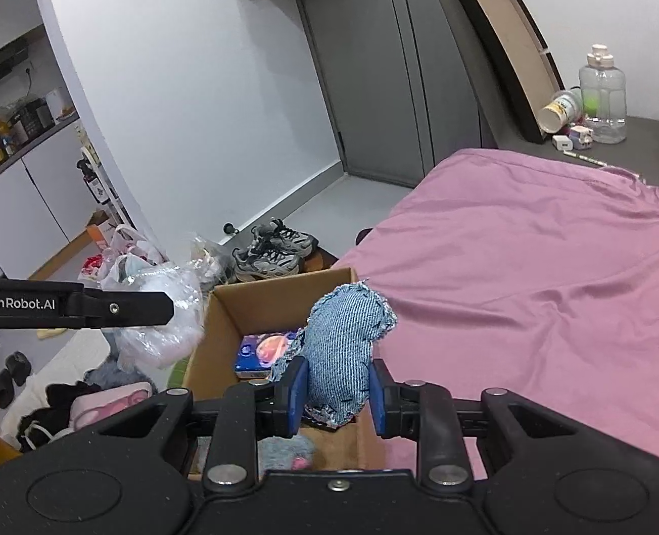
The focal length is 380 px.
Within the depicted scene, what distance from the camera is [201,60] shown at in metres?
1.130

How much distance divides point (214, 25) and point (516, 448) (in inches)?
57.04

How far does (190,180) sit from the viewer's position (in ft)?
4.151

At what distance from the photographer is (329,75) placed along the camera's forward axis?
1470 mm

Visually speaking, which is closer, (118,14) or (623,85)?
(623,85)

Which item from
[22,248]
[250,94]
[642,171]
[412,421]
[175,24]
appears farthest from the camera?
[22,248]

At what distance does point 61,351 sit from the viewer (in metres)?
1.273

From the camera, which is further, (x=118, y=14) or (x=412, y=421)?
(x=118, y=14)

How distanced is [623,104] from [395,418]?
3.013ft

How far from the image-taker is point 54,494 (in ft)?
0.132

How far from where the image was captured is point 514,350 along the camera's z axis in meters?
0.340

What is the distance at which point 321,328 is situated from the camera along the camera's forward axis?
0.477 feet

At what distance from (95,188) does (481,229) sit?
1.431 meters

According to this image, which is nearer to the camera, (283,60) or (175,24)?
(175,24)

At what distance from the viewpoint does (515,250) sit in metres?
0.437

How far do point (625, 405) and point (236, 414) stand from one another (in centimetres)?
34.3

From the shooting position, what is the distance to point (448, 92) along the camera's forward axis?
115.8cm

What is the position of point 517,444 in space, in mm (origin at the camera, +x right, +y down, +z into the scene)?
(37, 35, 62)

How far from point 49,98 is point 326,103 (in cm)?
181.7

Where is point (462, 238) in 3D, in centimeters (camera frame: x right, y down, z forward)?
(17.7, -3.9, 48.2)

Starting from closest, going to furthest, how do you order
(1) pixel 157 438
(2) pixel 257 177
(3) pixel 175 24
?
(1) pixel 157 438, (3) pixel 175 24, (2) pixel 257 177

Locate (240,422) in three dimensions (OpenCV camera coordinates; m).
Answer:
(-0.019, 0.034, 0.076)

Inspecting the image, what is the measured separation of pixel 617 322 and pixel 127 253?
1338 millimetres
